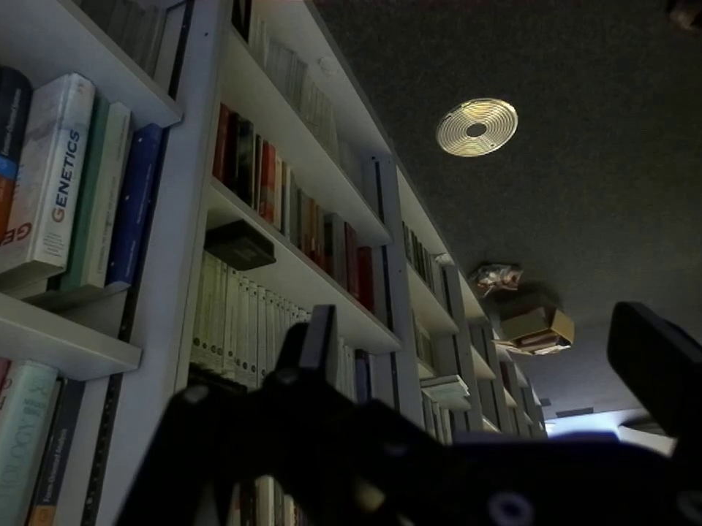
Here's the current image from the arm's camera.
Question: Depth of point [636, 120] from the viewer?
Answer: approx. 194.9cm

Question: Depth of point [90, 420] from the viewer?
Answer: approx. 59.6cm

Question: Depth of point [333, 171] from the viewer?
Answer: approx. 142.4cm

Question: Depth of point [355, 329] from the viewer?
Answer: approx. 140.7cm

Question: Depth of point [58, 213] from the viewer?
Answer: approx. 62.2cm

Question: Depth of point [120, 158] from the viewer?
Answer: approx. 72.9cm

